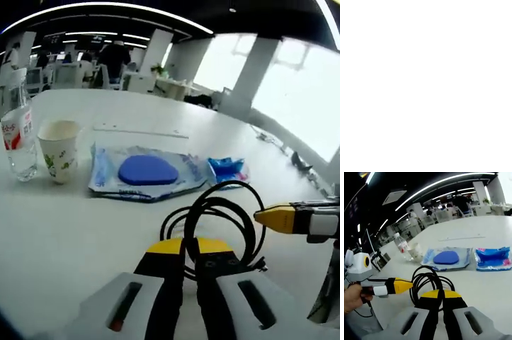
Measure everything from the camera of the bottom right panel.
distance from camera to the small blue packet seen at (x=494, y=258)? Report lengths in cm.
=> Approx. 16cm
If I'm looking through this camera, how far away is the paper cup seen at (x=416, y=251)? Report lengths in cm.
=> Approx. 34cm
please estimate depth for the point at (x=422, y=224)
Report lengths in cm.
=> Approx. 349cm
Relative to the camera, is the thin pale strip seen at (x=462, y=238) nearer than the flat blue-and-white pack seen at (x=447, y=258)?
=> No
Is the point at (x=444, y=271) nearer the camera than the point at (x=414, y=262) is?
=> Yes
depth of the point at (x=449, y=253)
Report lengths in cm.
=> Approx. 30cm
